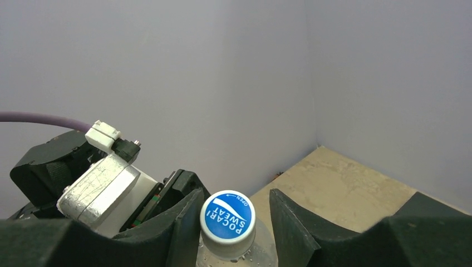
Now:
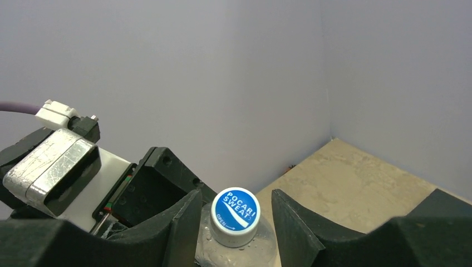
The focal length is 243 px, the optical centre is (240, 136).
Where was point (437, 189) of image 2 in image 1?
[417, 193]
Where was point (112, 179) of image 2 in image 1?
moved
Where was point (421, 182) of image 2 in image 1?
[403, 186]
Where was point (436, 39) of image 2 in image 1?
[412, 51]
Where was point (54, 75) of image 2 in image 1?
[43, 76]
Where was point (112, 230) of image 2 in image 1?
moved
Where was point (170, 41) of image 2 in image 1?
[162, 47]
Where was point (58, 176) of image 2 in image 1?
moved
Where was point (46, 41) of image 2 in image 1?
[36, 42]
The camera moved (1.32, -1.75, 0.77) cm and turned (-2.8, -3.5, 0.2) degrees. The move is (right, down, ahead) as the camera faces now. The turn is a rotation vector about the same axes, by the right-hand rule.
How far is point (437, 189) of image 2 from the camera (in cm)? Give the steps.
Same point in image 1: (417, 193)
Lens distortion: small
With the camera's turn undone = (417, 193) rotated by (2.8, 3.5, -0.2) degrees = (439, 182)
Shift in y = 182 - 189 = -7 px, too small to triangulate
Depth by eye ≈ 60.0 cm
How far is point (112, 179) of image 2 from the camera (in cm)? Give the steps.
Same point in image 1: it moved, so can't triangulate
Depth by eye ≈ 18.8 cm
